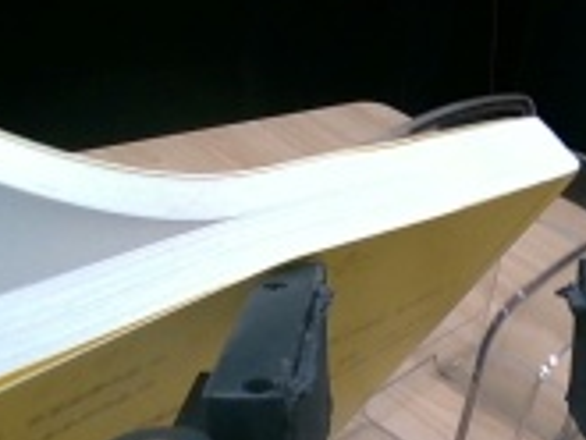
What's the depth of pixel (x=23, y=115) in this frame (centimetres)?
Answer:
Its depth is about 133.1 centimetres.
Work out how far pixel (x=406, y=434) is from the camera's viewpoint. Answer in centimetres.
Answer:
Around 35.3 centimetres.
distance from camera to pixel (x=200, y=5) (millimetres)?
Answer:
Its depth is about 1414 millimetres.
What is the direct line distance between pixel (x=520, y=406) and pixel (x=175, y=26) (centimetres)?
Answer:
Around 123.8 centimetres, point to point.
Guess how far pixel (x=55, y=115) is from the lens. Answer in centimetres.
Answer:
136.2 centimetres, roughly.
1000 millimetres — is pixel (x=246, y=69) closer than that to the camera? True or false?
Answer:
False
